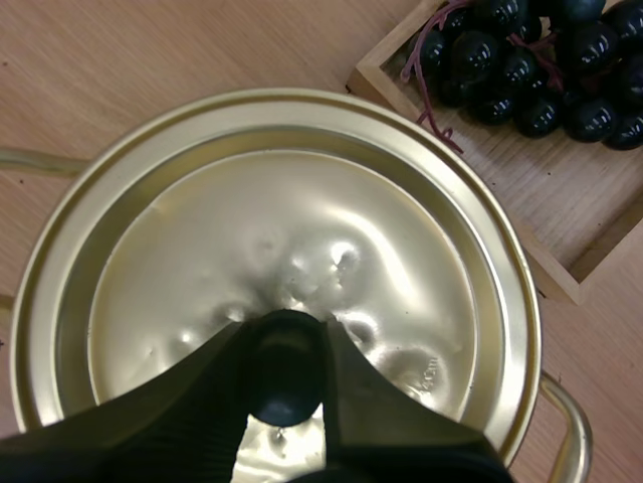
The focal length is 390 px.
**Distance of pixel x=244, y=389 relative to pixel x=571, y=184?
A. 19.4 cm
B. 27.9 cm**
A

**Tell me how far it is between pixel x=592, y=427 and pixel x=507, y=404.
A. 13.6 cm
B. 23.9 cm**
A

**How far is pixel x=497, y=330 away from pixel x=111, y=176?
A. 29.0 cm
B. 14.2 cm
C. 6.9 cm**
B

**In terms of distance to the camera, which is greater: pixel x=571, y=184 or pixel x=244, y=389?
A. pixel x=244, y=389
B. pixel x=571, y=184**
B

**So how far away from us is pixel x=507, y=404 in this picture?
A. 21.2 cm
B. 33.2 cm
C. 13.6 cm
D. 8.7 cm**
C

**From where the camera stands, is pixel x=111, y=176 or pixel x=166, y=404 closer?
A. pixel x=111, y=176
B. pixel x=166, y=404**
B

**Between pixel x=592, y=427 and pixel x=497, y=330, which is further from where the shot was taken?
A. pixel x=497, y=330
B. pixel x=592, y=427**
B

